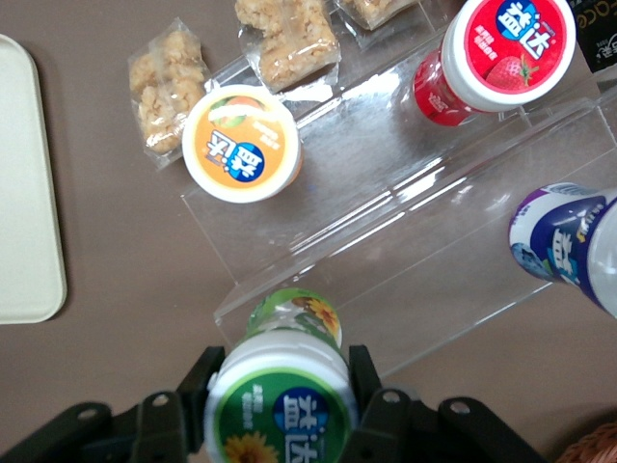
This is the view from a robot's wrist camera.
measured depth of the point at (456, 146) (cm):
32.7
depth reading for the green gum (cm):
11.9
lens-to-point at (549, 279) distance (cm):
17.8
